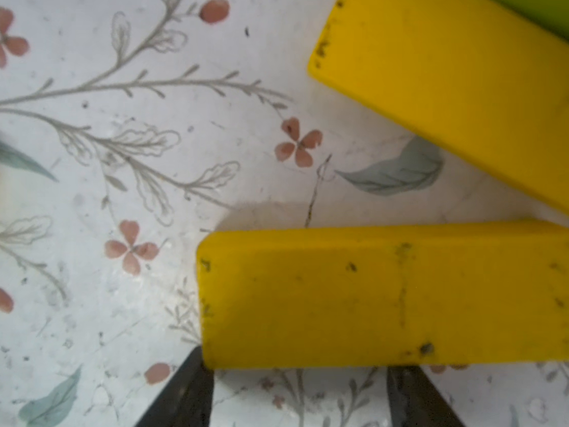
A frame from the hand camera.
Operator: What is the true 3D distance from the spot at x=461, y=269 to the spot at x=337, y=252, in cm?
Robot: I'd say 2.9 cm.
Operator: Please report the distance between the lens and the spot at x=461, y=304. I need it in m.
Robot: Looks like 0.082 m.
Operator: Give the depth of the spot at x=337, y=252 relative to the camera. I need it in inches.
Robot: Approximately 3.2 in.
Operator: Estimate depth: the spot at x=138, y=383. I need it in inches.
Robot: Maybe 4.3 in.
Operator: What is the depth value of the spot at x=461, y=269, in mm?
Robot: Maybe 80 mm.
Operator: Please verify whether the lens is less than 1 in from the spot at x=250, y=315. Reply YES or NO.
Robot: NO
